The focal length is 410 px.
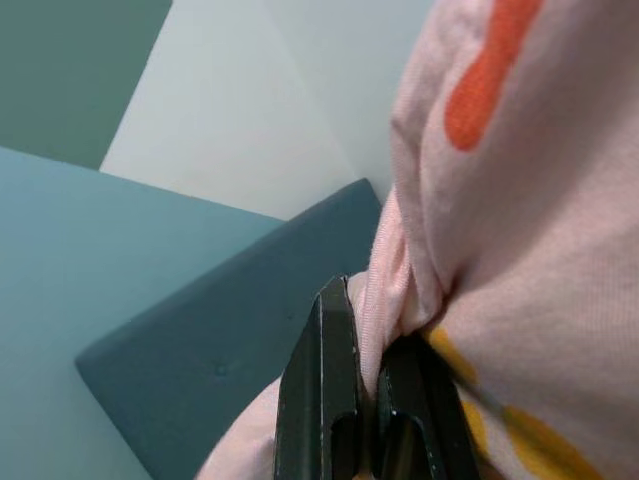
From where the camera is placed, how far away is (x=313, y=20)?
84.4cm

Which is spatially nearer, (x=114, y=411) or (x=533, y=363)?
(x=533, y=363)

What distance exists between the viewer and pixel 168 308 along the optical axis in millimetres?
866

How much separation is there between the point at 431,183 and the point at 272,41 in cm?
95.3

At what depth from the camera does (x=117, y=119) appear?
78.0 cm

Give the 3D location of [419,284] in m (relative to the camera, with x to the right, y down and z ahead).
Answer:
(0.017, 0.008, 0.070)

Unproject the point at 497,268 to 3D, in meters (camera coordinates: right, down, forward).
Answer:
(0.028, 0.004, 0.064)

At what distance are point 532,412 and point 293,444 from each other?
3.9 centimetres

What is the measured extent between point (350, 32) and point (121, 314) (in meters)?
0.755

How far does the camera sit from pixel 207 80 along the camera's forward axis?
841mm

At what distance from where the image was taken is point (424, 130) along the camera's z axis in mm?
63

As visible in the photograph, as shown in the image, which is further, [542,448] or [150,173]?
[150,173]

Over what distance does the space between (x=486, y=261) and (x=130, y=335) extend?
0.885 metres

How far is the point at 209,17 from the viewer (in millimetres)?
822

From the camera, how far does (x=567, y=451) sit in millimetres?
65

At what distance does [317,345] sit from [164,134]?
844 millimetres

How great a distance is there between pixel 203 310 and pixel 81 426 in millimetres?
330

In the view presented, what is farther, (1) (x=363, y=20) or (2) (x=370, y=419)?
(1) (x=363, y=20)

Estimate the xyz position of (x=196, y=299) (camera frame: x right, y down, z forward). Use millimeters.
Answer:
(-267, 129, 885)

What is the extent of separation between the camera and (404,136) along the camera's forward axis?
6.5 centimetres

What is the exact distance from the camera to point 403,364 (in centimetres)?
7.3
